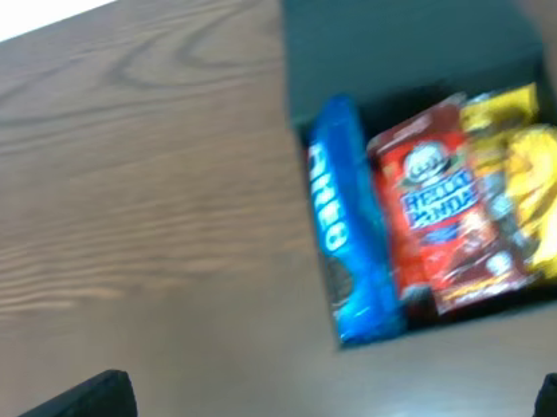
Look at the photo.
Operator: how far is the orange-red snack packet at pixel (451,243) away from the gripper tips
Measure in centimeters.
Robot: From the fingertips, the distance to the orange-red snack packet at pixel (451,243) comes to 23.4 centimeters.
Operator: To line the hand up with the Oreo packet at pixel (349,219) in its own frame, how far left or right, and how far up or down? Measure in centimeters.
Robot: To line the gripper up with the Oreo packet at pixel (349,219) in its own frame, it should move 1.3 centimeters right and 4.9 centimeters down.
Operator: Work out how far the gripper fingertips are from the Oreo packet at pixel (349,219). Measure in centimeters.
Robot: Measured from the fingertips, the Oreo packet at pixel (349,219) is 22.0 centimeters away.
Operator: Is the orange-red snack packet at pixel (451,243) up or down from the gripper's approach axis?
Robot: For pointing at the orange-red snack packet at pixel (451,243), the required vertical shift in gripper coordinates is down.
